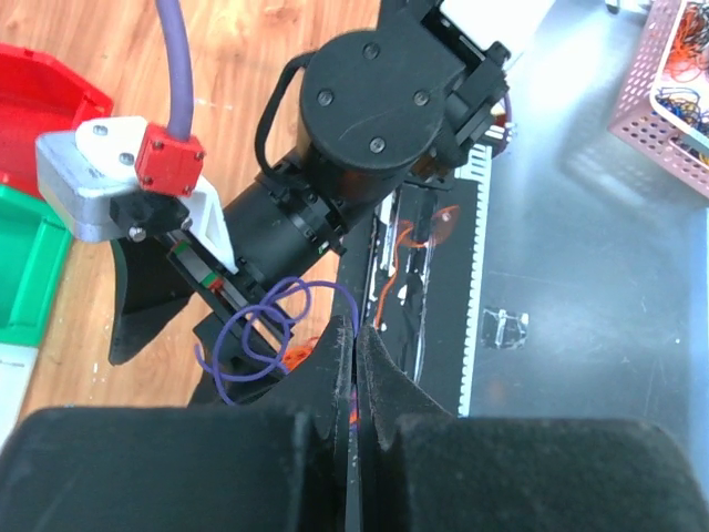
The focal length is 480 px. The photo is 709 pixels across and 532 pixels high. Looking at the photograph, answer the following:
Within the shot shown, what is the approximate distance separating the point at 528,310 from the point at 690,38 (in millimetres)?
476

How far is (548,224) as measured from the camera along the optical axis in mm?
594

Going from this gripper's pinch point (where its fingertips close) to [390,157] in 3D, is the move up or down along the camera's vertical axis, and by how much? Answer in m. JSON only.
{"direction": "up", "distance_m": 0.061}

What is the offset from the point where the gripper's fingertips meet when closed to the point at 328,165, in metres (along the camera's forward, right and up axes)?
(0.041, -0.010, 0.060)

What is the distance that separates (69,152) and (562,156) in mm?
593

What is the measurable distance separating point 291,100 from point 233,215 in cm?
33.5

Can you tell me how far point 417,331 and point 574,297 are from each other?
0.693ft

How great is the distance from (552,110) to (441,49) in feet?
1.674

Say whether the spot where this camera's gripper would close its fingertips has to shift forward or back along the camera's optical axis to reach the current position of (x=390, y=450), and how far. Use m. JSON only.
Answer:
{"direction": "back", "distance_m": 0.107}

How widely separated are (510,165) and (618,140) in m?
0.181

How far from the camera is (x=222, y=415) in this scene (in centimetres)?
3.5

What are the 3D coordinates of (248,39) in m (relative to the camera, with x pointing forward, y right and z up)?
(0.543, -0.120, 0.257)

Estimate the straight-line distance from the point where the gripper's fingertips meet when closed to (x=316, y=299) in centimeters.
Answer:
35.8

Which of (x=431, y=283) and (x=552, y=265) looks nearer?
(x=431, y=283)

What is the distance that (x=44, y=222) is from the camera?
41.3cm

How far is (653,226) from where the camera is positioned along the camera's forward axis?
0.635 metres

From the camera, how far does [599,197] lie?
24.48 inches

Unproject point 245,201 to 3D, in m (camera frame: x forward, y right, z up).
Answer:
(0.253, -0.057, 0.034)

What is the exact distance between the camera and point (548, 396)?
1.795 feet

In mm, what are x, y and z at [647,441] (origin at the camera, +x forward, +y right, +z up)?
(34, 21, -13)

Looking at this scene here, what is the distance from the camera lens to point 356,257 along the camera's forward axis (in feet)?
1.746

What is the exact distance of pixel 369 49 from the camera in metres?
0.188

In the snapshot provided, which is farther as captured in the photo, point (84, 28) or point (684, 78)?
point (684, 78)

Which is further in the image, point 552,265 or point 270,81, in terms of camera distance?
point 552,265

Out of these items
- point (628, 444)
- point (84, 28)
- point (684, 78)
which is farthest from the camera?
point (684, 78)

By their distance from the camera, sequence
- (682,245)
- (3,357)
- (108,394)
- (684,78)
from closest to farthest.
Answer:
(3,357) → (108,394) → (682,245) → (684,78)

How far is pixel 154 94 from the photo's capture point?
1.656 feet
